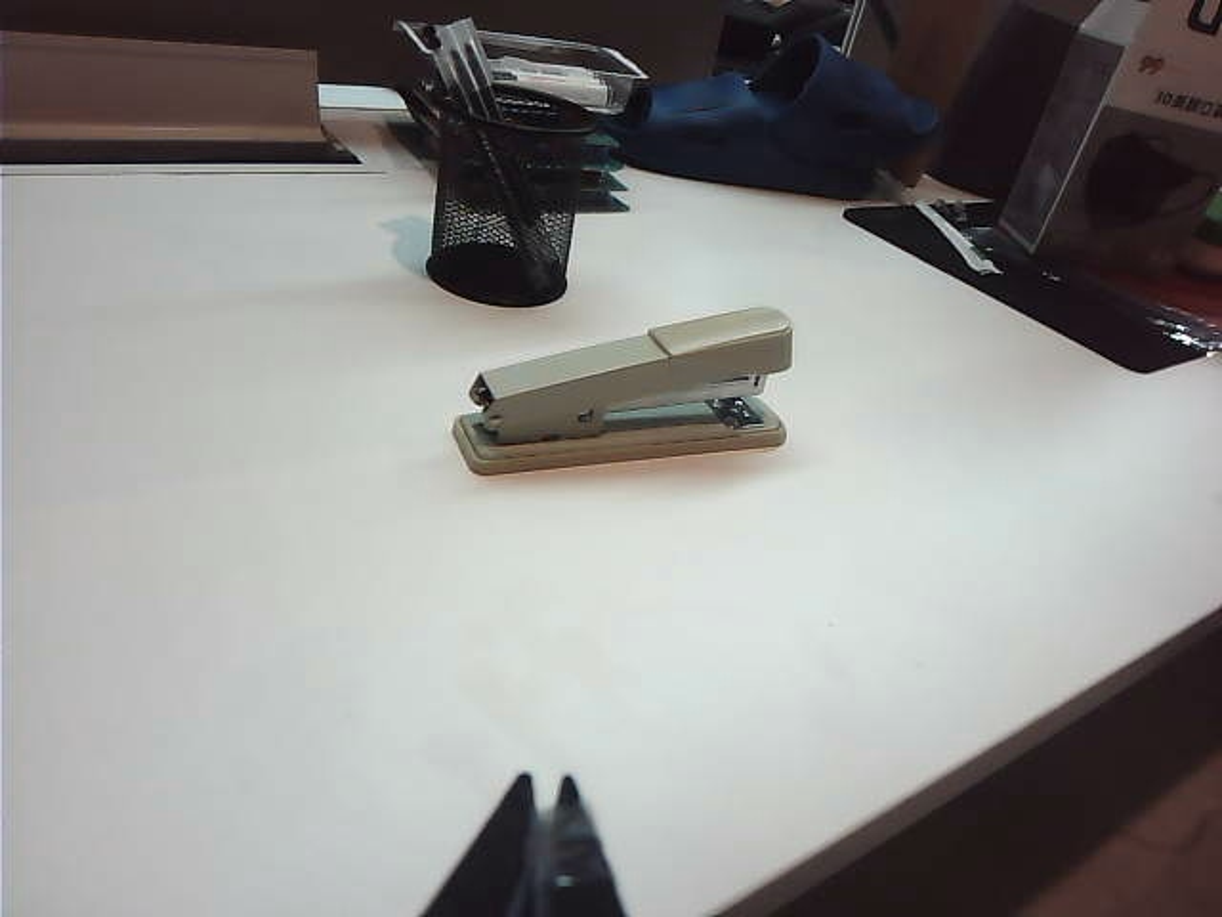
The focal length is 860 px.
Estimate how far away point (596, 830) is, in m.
0.236
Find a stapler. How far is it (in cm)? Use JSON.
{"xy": [673, 390], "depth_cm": 37.9}
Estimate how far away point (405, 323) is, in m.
0.452
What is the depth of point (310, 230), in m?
0.524
